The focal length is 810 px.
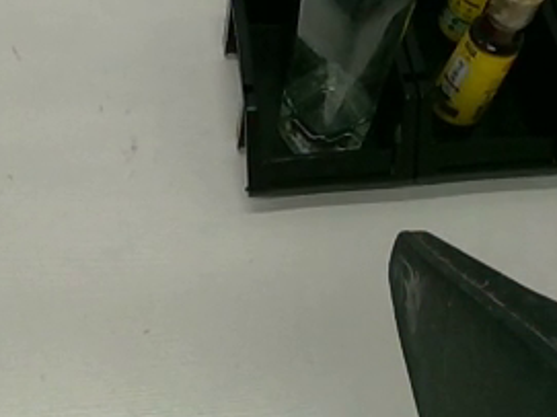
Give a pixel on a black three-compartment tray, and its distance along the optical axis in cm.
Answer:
(486,155), 59.5 cm

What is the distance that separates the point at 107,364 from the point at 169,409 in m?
0.051

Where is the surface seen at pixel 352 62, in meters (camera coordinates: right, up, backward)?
(0.045, 0.091, -0.505)

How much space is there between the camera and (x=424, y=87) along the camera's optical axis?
1.862 feet

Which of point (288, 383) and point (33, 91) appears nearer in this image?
point (288, 383)

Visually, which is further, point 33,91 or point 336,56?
point 33,91

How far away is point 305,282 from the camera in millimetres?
577

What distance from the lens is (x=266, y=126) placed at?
61.8 cm

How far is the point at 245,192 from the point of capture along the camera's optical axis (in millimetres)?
574

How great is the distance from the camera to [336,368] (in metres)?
0.552

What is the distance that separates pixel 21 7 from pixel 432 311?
61.2cm

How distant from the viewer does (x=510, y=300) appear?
0.357ft

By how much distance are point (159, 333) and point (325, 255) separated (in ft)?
0.431

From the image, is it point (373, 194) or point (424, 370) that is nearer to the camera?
point (424, 370)

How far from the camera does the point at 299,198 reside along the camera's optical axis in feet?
1.990

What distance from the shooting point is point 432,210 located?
613mm

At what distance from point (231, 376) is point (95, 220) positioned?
14.9cm

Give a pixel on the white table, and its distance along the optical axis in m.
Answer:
(56,163), 0.598 m

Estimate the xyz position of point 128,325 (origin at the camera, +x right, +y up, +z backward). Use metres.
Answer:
(-0.103, -0.080, -0.549)
